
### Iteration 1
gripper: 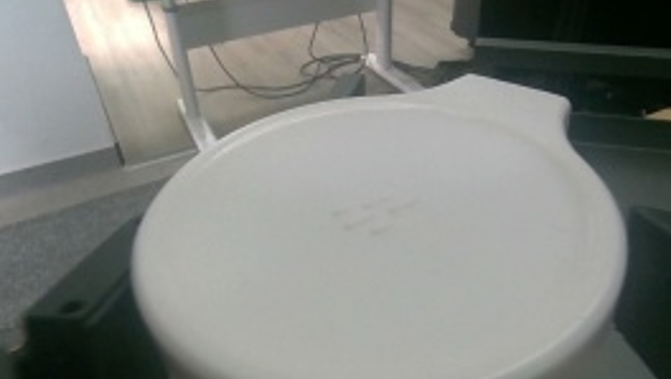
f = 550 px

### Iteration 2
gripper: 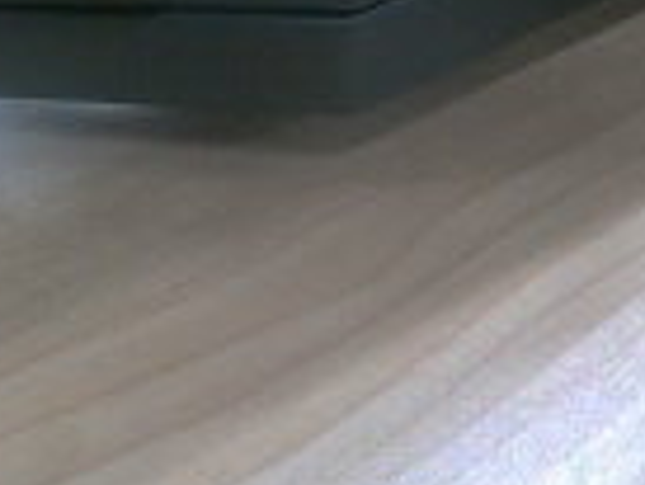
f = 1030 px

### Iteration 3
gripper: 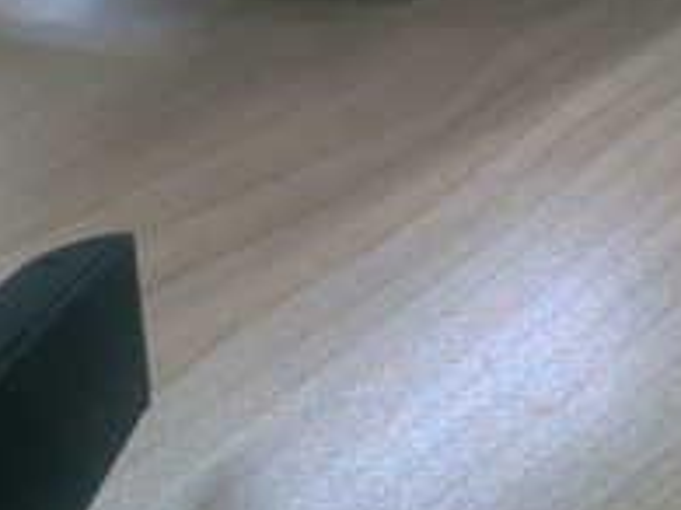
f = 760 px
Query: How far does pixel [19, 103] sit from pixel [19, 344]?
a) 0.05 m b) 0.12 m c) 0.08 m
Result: c) 0.08 m
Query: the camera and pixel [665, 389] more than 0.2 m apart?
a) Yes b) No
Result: b) No
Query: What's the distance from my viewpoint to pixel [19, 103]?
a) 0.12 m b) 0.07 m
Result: a) 0.12 m
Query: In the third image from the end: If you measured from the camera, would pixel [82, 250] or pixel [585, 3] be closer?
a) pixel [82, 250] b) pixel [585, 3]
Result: b) pixel [585, 3]
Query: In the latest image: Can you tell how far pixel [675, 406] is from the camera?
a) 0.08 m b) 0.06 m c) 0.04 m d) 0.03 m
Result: a) 0.08 m
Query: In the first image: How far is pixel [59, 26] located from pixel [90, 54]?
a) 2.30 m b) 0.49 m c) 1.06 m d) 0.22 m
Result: c) 1.06 m
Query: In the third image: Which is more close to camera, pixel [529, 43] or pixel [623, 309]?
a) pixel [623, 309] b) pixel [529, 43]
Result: a) pixel [623, 309]
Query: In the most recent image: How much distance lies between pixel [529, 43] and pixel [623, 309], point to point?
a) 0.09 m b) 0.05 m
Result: b) 0.05 m
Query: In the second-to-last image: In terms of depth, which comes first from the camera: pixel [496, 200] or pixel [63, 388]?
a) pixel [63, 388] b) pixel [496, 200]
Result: a) pixel [63, 388]
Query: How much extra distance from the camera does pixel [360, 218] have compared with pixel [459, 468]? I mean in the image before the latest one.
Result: 0.03 m.
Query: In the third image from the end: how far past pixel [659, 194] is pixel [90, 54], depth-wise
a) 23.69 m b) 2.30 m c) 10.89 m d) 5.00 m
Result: b) 2.30 m
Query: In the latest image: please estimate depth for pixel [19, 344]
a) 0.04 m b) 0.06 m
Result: b) 0.06 m
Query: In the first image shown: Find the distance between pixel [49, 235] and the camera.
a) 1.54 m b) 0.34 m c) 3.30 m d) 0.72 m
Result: a) 1.54 m
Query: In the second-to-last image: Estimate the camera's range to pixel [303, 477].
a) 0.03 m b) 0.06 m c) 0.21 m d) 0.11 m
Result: d) 0.11 m
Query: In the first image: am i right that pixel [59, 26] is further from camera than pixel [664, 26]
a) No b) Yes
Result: b) Yes
